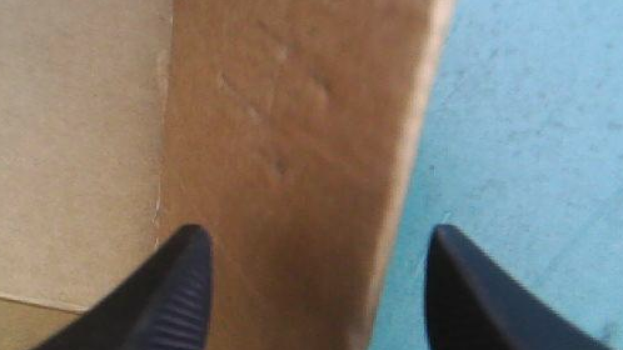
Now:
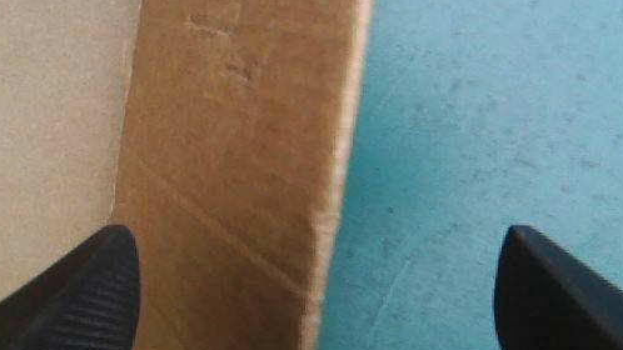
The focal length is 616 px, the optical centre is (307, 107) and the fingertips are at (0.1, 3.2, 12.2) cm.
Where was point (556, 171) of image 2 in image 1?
[584, 132]
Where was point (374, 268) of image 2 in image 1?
[416, 221]
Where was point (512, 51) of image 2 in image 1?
[546, 22]
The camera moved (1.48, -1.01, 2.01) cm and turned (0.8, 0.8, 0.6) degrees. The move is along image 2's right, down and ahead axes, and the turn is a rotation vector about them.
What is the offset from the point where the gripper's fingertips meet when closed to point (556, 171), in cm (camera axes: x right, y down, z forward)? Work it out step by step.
Match in image 1: (584, 132)
Lens distortion: small
Without the rotation = (584, 132) rotated by (-0.8, -0.8, -0.6) degrees = (574, 138)
Disparity in y = 138 − 171 = -33 px
Pixels from centre = 138 − 107 = 31 px
Depth = (focal length × move down − pixels from centre × move ahead) / disparity = (616 × (-1.01) − 31 × 2.01) / (-33) = (-622.16 − 62.31) / (-33) = -684.47 / (-33) = 20.7 cm
Right of the camera = (x − centre x) × depth / focal length = (556 − 307) × 20.7 / 616 = 8.4 cm
Down from the camera = (y − centre y) × depth / focal length = (171 − 107) × 20.7 / 616 = 2.2 cm
Offset = (right, down, depth) − fingertips = (8.4, 2.2, 20.7) − (0.1, 3.2, 12.2) = (8.3, -1.0, 8.5) cm
Between the fingers? no
